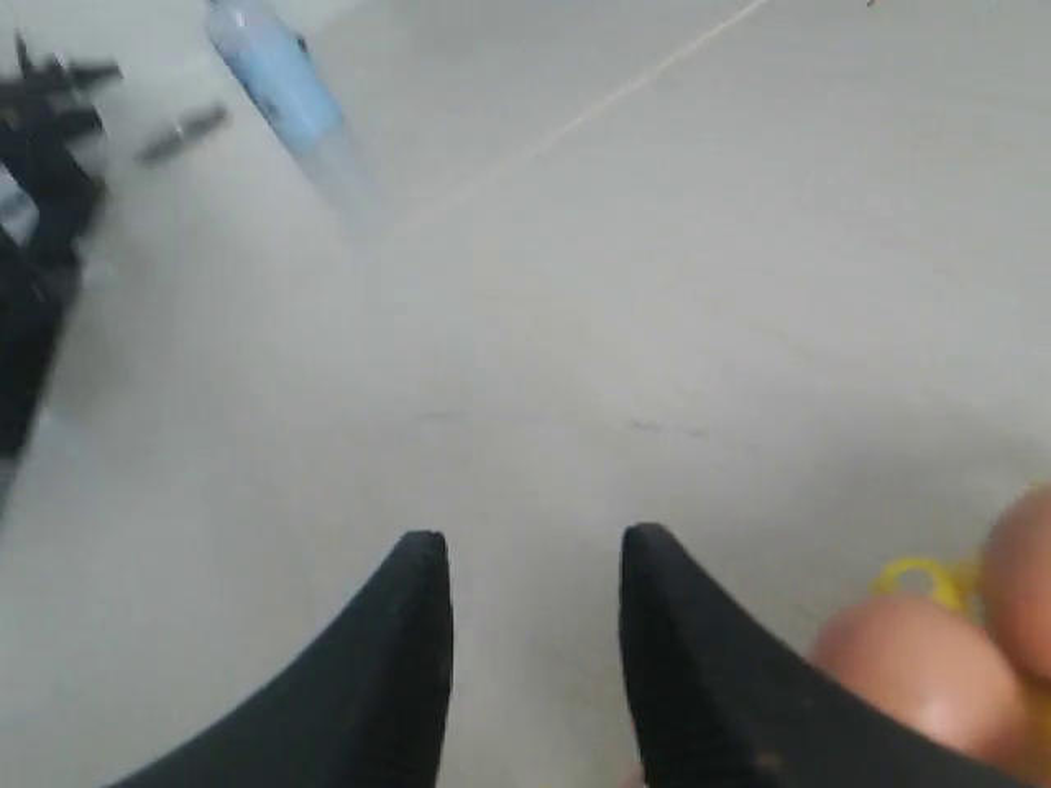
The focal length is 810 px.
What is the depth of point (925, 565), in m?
0.20
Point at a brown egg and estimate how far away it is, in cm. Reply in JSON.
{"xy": [1015, 557], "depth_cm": 17.2}
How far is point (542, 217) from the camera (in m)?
0.55
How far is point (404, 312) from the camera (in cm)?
53.1
